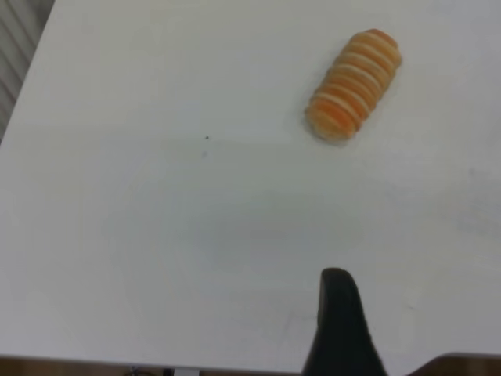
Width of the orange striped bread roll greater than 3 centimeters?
yes
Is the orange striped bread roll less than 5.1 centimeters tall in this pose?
yes
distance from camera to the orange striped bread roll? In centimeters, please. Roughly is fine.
about 51 centimeters
